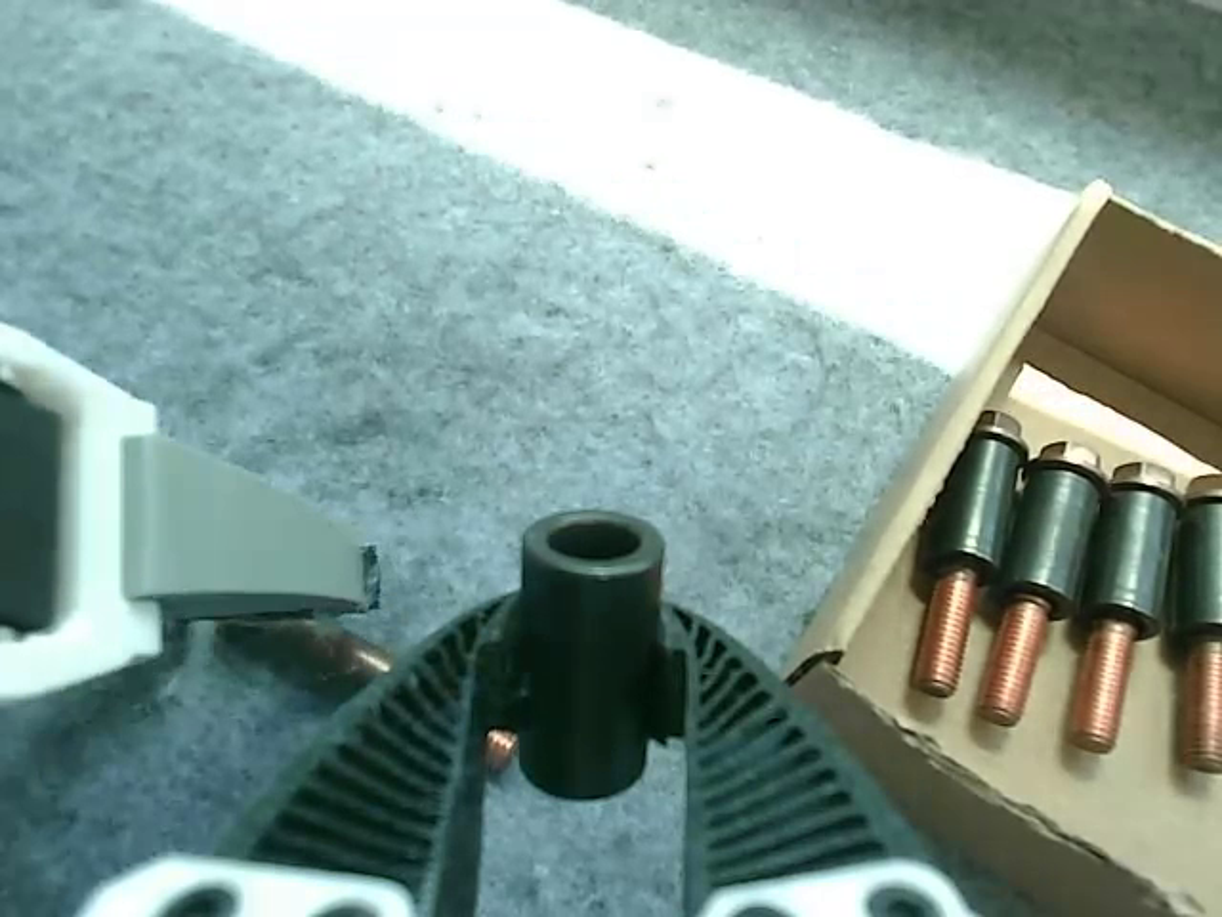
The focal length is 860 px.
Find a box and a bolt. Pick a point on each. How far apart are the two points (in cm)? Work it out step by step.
Box: pixel (1114, 831), depth ≈ 19.2 cm
Bolt: pixel (969, 520), depth ≈ 20.9 cm
Difference across the image ≈ 7.3 cm
Depth difference = 20.9 − 19.2 = 1.7 cm
Total distance = √(difference across the image² + depth difference²) = √(7.3² + 1.7²) = 7.5 cm
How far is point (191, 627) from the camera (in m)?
0.19
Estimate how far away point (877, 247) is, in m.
0.27
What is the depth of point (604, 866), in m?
0.18
